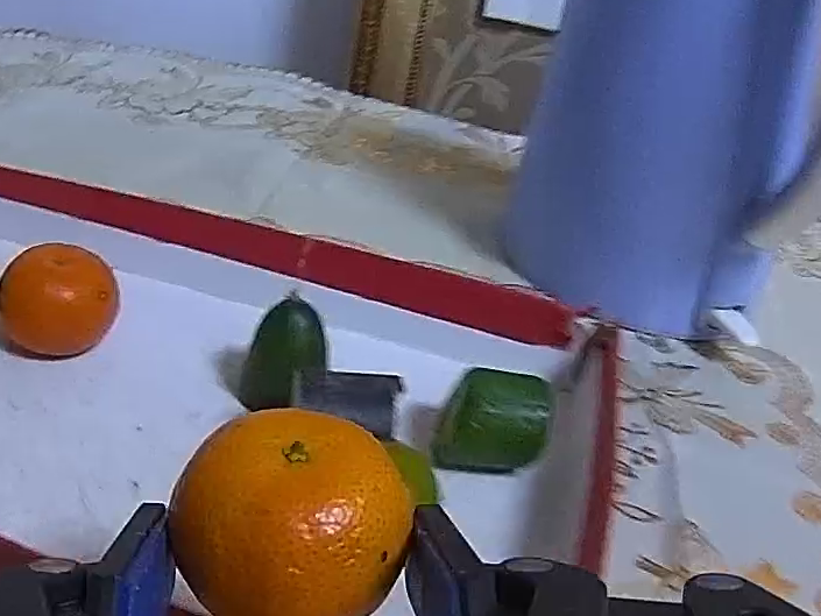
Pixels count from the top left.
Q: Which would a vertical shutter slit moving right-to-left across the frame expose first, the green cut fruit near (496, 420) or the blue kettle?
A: The blue kettle.
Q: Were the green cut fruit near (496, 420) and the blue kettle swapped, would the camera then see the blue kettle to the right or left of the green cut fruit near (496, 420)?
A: Left.
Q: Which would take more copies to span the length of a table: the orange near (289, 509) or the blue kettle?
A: The orange.
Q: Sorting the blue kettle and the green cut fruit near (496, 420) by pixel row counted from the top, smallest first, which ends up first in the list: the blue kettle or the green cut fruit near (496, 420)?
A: The blue kettle.
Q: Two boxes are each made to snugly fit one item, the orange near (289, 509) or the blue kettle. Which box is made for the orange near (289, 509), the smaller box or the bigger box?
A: The smaller box.
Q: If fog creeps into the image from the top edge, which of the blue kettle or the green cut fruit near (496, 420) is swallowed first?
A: The blue kettle.
